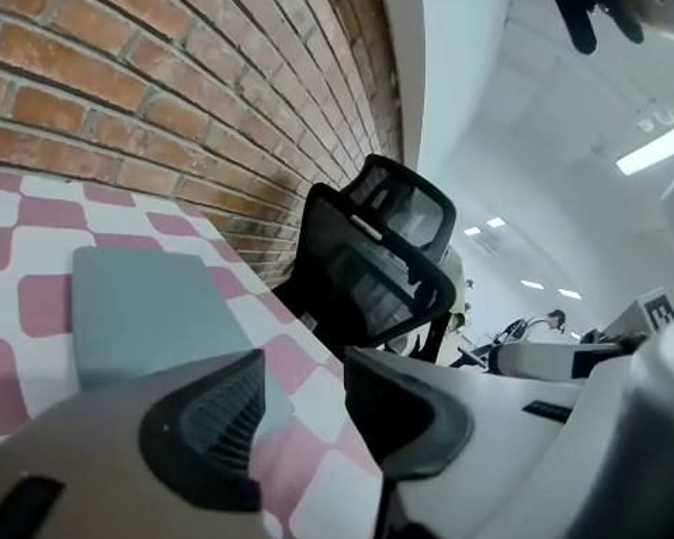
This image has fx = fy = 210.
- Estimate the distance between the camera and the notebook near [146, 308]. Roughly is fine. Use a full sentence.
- In camera coordinates, the notebook near [146, 308] has a depth of 0.15 m.
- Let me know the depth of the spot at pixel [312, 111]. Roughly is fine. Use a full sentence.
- The z-distance from the camera to the spot at pixel [312, 111] is 0.45 m.
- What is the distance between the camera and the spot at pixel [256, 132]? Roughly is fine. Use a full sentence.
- The spot at pixel [256, 132] lies at roughly 0.37 m from the camera.
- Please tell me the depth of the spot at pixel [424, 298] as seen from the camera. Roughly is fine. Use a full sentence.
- From where the picture was taken, the spot at pixel [424, 298] is about 0.50 m away.
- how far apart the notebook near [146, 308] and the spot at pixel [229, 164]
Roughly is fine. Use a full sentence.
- The distance of the notebook near [146, 308] from the spot at pixel [229, 164] is about 0.35 m.
